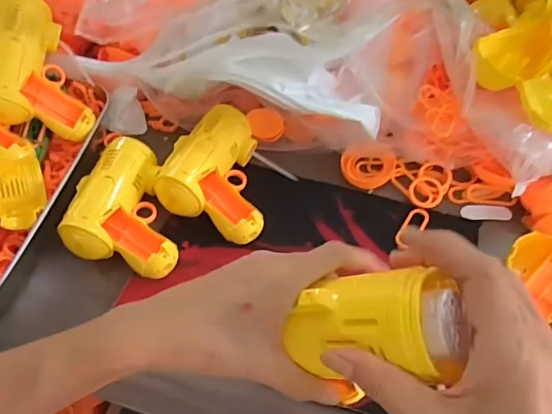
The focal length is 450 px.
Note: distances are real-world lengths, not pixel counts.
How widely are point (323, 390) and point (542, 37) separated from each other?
421 millimetres

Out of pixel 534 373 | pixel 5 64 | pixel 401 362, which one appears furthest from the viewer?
pixel 5 64

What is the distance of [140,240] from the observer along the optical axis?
17.07 inches

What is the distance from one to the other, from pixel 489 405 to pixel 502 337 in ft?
0.094

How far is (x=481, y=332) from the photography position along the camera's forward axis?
7.72 inches

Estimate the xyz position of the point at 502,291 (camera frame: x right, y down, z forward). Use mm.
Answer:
(94, 36, 195)

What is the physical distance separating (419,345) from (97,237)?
320mm

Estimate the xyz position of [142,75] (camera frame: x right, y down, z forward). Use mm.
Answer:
(-145, -141, 486)

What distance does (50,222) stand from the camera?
1.434ft

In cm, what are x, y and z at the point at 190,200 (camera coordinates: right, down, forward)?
(-8.7, -0.5, 44.6)

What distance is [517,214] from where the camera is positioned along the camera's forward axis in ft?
1.638

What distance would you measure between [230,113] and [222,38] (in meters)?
0.089

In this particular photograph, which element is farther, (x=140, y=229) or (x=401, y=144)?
(x=401, y=144)

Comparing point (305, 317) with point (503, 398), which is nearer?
point (503, 398)

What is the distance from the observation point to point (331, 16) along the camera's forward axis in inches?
20.67

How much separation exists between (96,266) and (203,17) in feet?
0.951

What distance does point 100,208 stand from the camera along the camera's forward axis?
0.424m

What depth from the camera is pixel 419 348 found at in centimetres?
20.7

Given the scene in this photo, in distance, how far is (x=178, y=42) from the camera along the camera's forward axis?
50.1 cm

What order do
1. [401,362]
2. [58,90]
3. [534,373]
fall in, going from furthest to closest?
[58,90] > [401,362] > [534,373]

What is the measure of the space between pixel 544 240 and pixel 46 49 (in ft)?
1.771

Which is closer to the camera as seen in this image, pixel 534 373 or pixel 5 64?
pixel 534 373

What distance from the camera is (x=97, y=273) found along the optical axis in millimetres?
433
